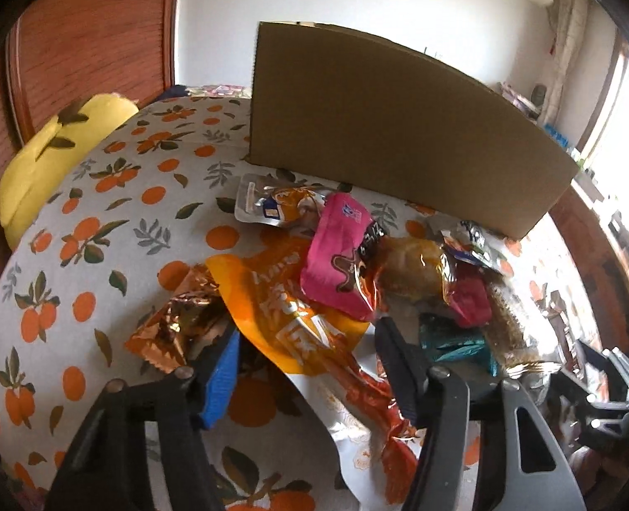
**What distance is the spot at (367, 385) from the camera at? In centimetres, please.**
10.0

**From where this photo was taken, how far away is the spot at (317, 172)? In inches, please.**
8.0

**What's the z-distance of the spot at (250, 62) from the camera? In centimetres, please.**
144.3

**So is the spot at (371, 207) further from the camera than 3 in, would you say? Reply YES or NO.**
YES.

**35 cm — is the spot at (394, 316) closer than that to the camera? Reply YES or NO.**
YES.

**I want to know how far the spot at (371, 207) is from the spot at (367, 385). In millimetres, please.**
140

